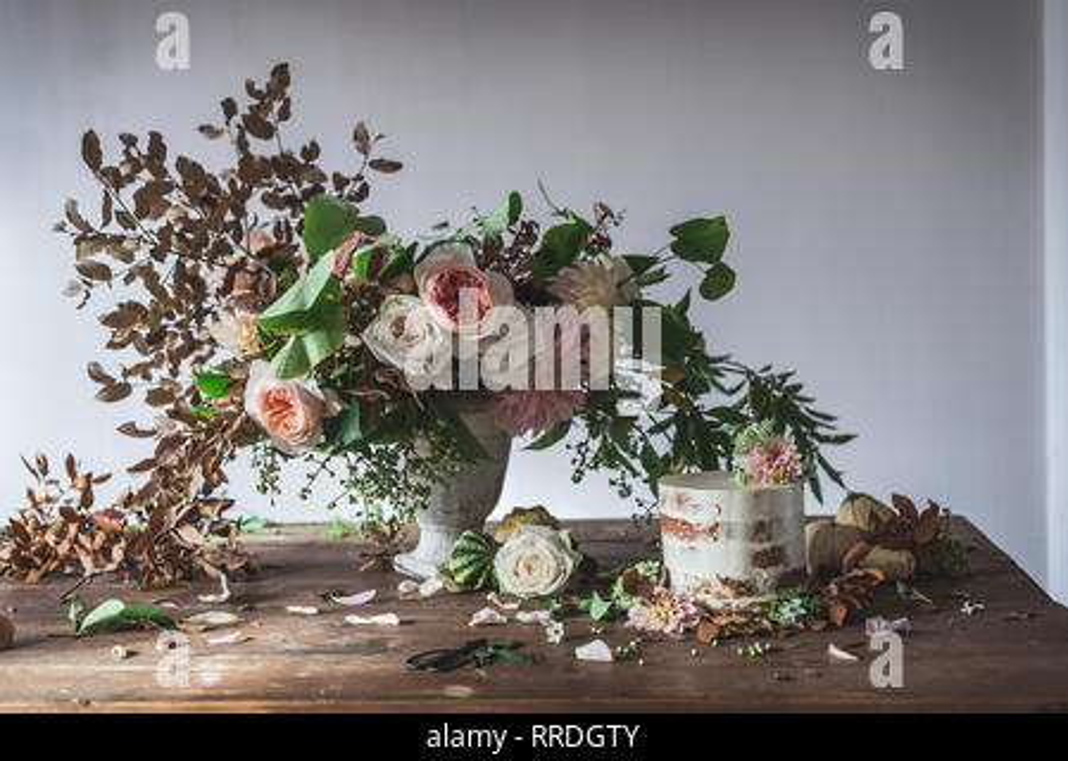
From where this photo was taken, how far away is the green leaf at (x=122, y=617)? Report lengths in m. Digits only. 1.431
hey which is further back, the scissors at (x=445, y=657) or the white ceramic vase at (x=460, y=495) white ceramic vase
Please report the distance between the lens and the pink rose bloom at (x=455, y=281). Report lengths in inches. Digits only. 57.1
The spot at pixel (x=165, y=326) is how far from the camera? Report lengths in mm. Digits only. 1574
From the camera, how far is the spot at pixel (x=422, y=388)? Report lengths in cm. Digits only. 148.7
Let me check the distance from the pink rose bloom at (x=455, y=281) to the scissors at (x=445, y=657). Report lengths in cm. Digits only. 36.3
